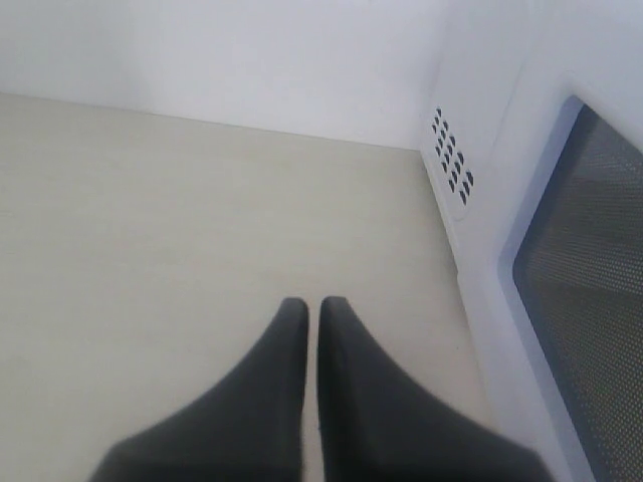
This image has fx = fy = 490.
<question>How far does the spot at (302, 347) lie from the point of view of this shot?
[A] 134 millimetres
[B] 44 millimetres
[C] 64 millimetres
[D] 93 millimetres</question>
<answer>D</answer>
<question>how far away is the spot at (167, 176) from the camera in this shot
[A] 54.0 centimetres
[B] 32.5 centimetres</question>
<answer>A</answer>
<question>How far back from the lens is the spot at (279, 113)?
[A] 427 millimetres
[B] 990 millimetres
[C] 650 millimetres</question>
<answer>C</answer>
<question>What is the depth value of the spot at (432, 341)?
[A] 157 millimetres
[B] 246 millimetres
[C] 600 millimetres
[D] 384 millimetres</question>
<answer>D</answer>
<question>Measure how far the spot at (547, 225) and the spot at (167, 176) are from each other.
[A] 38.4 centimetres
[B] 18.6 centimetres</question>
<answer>A</answer>
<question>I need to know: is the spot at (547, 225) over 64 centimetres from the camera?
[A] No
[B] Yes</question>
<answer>A</answer>
